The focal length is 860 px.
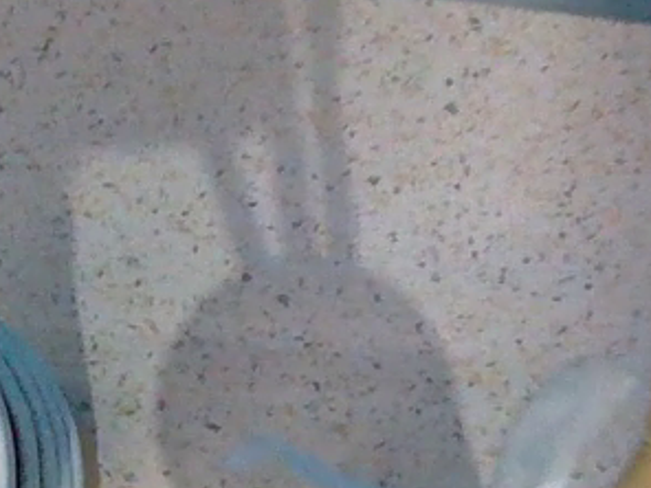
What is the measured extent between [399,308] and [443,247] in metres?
0.027

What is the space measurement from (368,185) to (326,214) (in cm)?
1.8

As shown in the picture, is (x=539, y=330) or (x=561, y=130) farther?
(x=561, y=130)

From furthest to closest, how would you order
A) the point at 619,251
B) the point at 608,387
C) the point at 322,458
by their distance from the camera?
1. the point at 619,251
2. the point at 322,458
3. the point at 608,387

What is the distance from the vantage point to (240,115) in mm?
303

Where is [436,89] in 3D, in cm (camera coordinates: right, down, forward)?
(4.1, -5.6, 31.1)

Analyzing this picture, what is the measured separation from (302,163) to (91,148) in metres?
0.071

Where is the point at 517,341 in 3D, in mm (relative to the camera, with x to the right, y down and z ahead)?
(66, 33, 288)

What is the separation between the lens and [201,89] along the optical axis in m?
0.305

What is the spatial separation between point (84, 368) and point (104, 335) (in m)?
0.012

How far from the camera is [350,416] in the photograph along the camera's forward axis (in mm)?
278

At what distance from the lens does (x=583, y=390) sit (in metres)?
0.113

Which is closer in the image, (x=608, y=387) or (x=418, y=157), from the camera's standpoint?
(x=608, y=387)

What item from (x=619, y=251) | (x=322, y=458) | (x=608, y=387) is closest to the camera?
(x=608, y=387)

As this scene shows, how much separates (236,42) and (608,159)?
0.140 meters

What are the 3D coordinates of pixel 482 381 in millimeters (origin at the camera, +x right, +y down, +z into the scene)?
(53, 46, 284)

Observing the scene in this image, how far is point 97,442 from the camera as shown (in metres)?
0.272

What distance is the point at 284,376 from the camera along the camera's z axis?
0.281m

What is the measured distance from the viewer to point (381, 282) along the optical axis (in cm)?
29.1

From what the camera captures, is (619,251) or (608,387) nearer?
(608,387)

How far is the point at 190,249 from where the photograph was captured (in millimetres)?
290

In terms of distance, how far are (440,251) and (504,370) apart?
0.150ft

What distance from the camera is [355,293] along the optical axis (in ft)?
0.949
